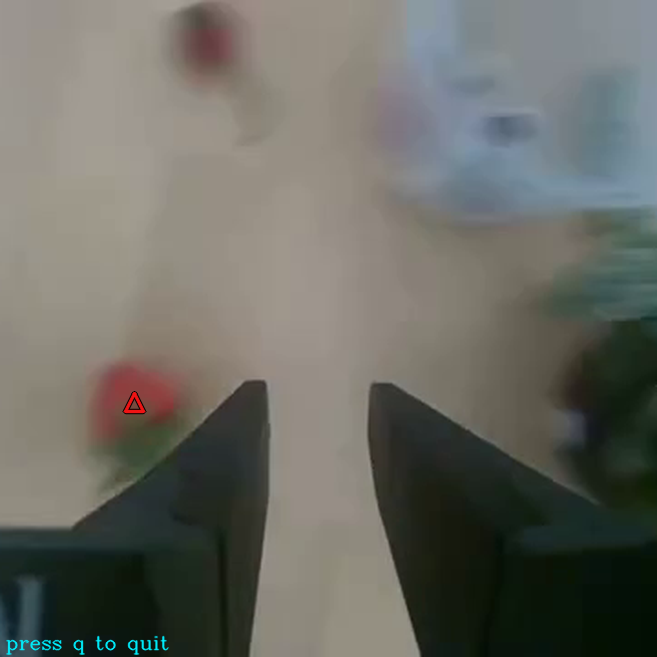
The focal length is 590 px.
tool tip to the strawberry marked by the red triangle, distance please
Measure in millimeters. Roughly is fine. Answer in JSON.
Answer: {"estimate_mm": 122}
